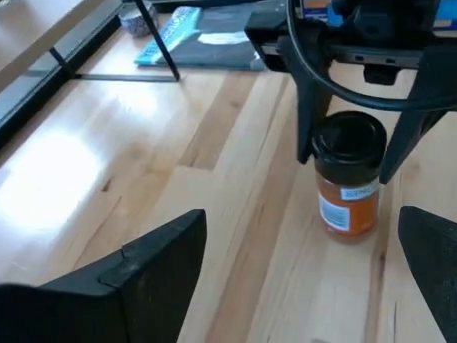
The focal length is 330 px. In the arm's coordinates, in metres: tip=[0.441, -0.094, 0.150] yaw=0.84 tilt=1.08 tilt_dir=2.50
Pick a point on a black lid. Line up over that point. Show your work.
Black lid: at (350, 137)
Going straight down, the gripper lands at: (322, 338)
Offset right in the picture ~ 0.031 m
Offset up in the picture ~ 0.083 m
Picture right, in the arm's axes = (cos(yaw), sin(yaw)) = (cos(0.84), sin(0.84)) = (0.667, 0.745)
Picture up, in the arm's axes = (-sin(yaw), cos(yaw)) = (-0.745, 0.667)
Move = offset right * picture right + offset up * picture up = 0.031 * (0.667, 0.745) + 0.083 * (-0.745, 0.667) = (-0.041, 0.078) m
Goal = tip + move = (0.441, -0.094) + (-0.041, 0.078) = (0.400, -0.016) m
Distance to move = sqrt((-0.041)**2 + 0.078**2) = 0.088 m
Lined up already (within 0.02 m)? 0.088 >= 0.02, so no
